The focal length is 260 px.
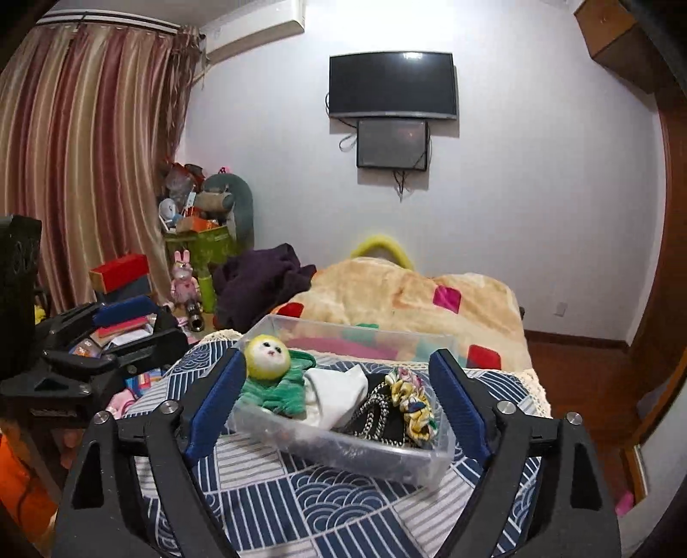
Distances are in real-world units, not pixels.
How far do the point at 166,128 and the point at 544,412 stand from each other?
7.928ft

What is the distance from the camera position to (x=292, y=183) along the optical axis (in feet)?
5.280

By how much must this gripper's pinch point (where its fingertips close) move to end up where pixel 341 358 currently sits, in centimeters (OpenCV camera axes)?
(0.7, 6.3, 22.2)

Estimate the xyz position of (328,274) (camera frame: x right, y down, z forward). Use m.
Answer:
(-0.024, -0.035, 0.891)

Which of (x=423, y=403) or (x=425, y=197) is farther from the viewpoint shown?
(x=425, y=197)

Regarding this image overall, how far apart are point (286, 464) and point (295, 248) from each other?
162.8 cm

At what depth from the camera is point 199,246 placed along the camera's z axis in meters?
1.431

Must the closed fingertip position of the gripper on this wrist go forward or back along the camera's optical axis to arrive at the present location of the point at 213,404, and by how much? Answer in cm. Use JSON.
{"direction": "back", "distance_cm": 5.1}

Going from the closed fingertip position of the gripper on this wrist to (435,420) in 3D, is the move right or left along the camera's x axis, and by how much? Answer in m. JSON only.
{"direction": "right", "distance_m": 0.091}

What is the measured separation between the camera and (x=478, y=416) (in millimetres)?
69

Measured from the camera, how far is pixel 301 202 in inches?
64.48

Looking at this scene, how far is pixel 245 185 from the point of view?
1.651 meters

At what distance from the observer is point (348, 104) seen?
125.0 cm

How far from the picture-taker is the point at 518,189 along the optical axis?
3.789 ft

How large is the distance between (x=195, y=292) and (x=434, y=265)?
128.4 cm

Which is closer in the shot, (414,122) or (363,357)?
(363,357)

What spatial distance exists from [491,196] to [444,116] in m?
0.510

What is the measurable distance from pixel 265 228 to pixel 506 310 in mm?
1569

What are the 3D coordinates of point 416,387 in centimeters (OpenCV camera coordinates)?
(7.5, 9.6, 22.8)

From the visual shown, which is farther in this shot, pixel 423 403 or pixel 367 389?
pixel 367 389

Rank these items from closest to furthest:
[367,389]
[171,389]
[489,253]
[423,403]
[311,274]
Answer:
[423,403], [367,389], [171,389], [311,274], [489,253]

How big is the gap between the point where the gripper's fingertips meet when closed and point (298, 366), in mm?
157

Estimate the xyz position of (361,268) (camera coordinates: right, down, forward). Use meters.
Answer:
(0.083, -0.053, 0.859)

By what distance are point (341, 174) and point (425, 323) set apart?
45.71 inches

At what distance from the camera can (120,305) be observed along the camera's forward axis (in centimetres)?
16.7

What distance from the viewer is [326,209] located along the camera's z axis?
1.601 m

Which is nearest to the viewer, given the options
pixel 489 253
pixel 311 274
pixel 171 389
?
pixel 171 389
